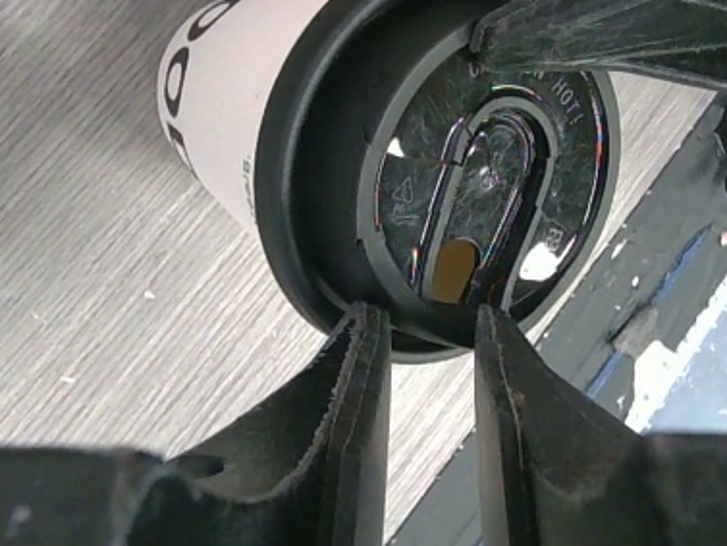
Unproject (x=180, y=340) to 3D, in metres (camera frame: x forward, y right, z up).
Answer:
(0.263, -0.060, -0.022)

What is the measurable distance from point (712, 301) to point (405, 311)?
359 millimetres

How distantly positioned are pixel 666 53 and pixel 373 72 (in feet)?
0.181

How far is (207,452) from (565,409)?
0.041 m

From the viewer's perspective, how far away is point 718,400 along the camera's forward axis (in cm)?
48.5

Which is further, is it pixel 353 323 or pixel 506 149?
pixel 506 149

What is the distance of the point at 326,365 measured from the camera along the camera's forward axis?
0.356ft

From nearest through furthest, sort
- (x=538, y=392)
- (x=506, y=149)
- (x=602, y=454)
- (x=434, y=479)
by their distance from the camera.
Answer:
(x=602, y=454) → (x=538, y=392) → (x=506, y=149) → (x=434, y=479)

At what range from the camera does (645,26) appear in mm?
122

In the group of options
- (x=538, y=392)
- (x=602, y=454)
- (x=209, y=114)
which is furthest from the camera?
(x=209, y=114)

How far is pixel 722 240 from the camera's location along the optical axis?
0.424 metres

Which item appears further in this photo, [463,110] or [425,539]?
[425,539]

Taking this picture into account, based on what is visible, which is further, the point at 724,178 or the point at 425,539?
the point at 724,178

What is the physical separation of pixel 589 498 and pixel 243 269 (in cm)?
22.9

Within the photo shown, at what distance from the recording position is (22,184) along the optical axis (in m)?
0.219

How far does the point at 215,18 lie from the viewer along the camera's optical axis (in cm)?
19.9

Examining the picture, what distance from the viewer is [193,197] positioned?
0.813ft

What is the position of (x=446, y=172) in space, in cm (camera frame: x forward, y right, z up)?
(14.4, 1.6, 1.9)

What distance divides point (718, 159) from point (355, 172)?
1.099ft

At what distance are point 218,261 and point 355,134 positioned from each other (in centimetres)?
13.8

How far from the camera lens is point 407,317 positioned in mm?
146

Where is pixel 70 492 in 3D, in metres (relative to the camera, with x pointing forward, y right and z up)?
(0.035, -0.013, -0.010)

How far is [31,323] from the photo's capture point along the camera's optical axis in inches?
9.23
